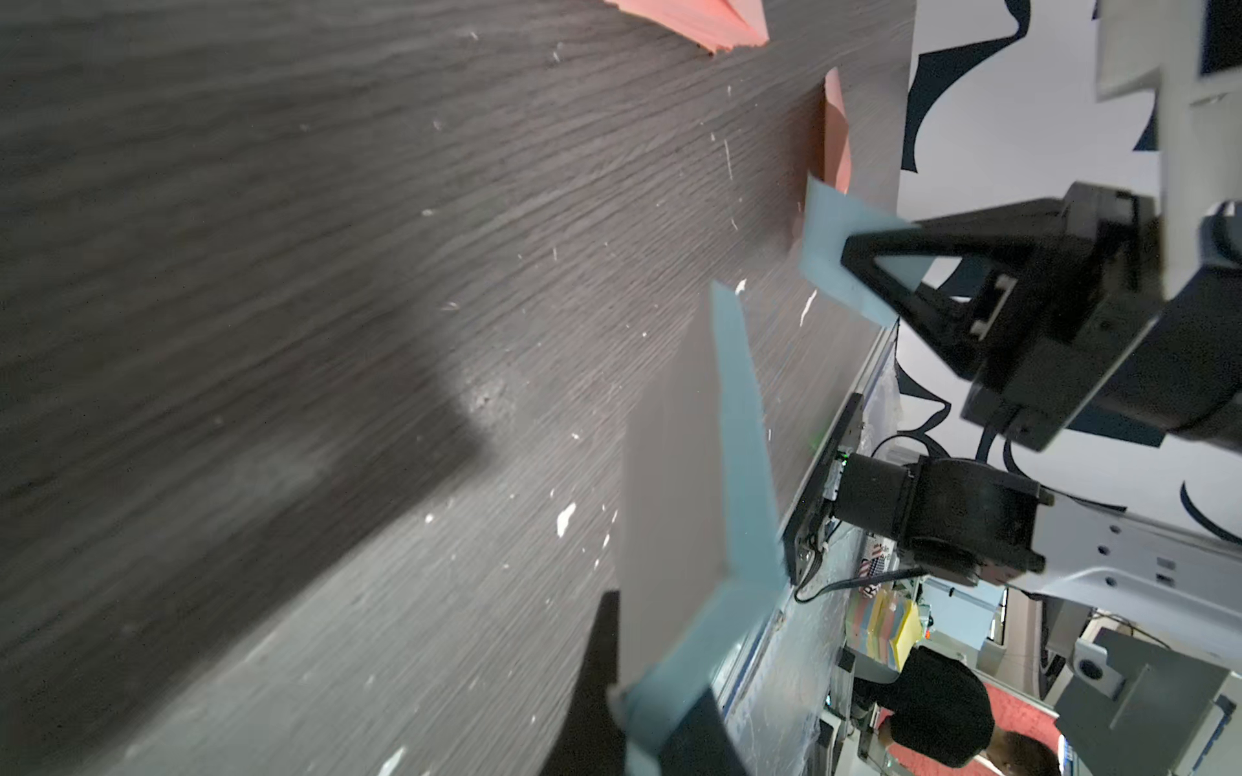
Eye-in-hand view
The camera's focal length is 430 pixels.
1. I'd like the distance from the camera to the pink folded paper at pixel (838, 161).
about 27.0 centimeters
